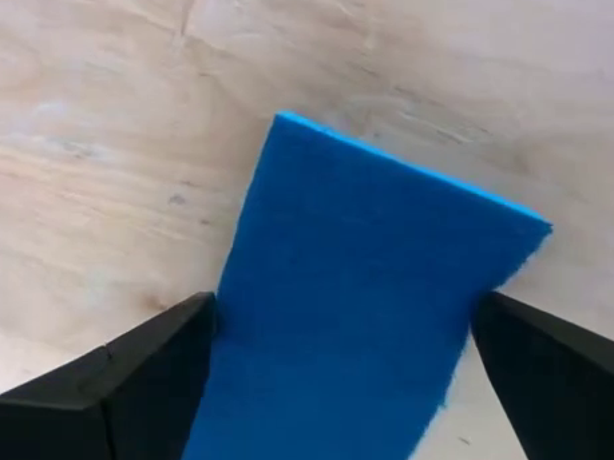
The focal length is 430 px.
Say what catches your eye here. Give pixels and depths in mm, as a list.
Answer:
- flat blue sponge (363, 312): 107 mm

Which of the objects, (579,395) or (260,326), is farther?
(260,326)

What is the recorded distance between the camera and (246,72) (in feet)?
0.346

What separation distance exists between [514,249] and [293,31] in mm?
73

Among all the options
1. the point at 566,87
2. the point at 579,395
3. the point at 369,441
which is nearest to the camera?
the point at 579,395

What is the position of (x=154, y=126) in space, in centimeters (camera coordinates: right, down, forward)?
(-4.0, -2.7, 11.2)

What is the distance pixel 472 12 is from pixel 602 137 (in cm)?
4.2

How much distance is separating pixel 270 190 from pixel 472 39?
57 millimetres

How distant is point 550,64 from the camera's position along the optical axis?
0.098 metres

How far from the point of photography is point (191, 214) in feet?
0.393

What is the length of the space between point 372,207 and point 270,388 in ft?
0.186

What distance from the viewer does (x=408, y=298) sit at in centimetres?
10.5

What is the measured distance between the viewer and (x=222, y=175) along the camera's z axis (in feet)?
0.378

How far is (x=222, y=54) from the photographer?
104mm

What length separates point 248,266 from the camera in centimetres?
10.5

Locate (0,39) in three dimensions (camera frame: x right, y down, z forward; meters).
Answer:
(-0.079, -0.049, 0.109)

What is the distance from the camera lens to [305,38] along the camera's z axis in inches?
3.99

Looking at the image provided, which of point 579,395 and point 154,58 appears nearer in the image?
point 579,395
